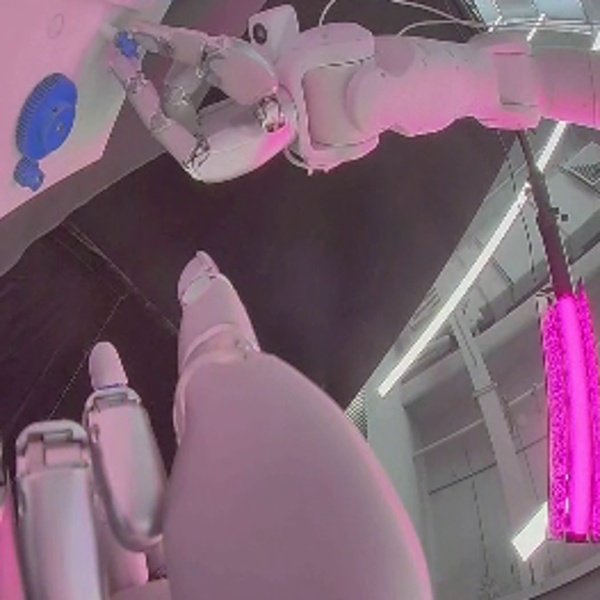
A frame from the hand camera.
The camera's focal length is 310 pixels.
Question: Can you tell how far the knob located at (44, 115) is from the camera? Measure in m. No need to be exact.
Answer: Around 0.17 m.

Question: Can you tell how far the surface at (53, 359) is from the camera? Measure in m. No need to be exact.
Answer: Around 0.60 m.

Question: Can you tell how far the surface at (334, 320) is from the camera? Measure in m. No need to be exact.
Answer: Around 1.12 m.

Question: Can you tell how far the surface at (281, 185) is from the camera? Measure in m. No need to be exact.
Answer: Around 0.91 m.

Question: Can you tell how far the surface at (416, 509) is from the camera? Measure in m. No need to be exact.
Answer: Around 2.15 m.

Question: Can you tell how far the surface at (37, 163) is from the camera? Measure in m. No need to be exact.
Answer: Around 0.20 m.

